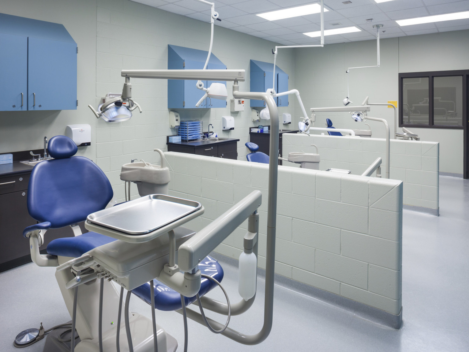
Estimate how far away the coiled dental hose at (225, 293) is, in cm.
124.7
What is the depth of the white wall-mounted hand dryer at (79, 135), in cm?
396.7
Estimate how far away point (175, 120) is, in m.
5.25
